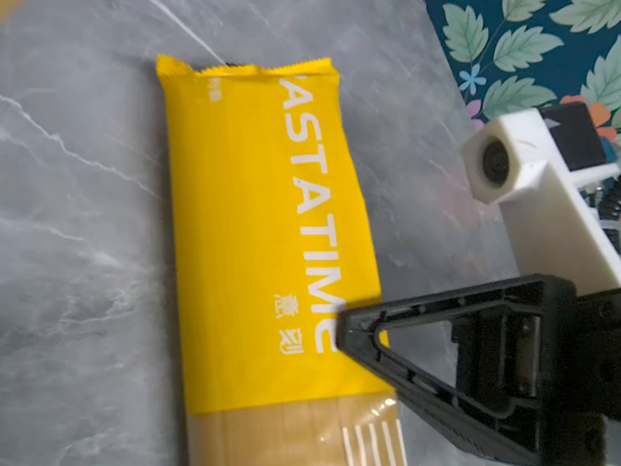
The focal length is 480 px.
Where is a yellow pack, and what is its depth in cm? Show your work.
Location: (271, 218)
Opposite edges: (259, 68), (288, 401)
Apparent span = sqrt((288 - 259)**2 + (401 - 68)**2) = 334 px
Actual span ~ 13.4 cm
Depth = focal length * actual span / apparent span = 480 * 13.4 / 334 = 19.3 cm
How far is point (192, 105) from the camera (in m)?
0.207
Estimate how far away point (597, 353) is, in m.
0.161
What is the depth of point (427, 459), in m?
0.289
